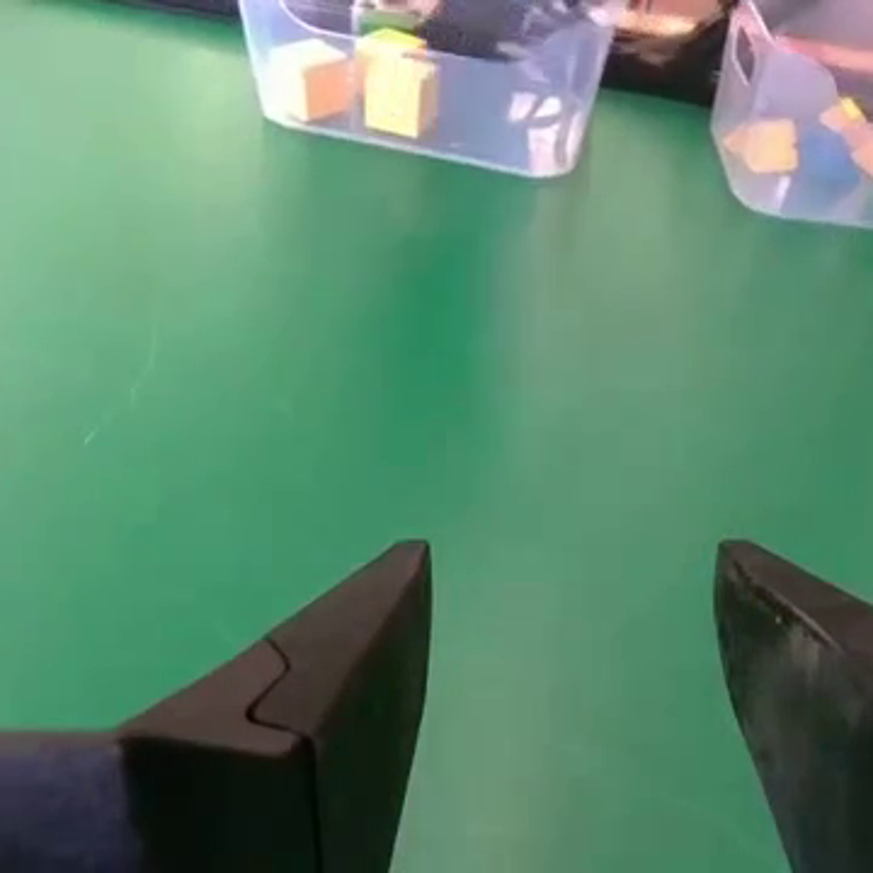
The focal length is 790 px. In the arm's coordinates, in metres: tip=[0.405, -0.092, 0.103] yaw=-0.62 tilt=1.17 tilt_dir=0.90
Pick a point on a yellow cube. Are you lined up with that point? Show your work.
Yellow cube: at (306, 64)
Where the gripper would land, going straight down: (498, 862)
Error right in the picture ≈ -0.108 m
Error up in the picture ≈ 0.354 m
Picture right, in the arm's axes = (cos(yaw), sin(yaw)) = (cos(-0.62), sin(-0.62)) = (0.814, -0.581)
Picture up, in the arm's axes = (-sin(yaw), cos(yaw)) = (0.581, 0.814)
Move = error right × picture right + error up × picture up = -0.108 × (0.814, -0.581) + 0.354 × (0.581, 0.814) = (0.118, 0.351) m
Target = tip + move = (0.405, -0.092) + (0.118, 0.351) = (0.523, 0.259) m
Length of the move = √(0.118² + 0.351²) = 0.370 m
Lined up (within 0.02 m)? 0.370 ≥ 0.02, so no
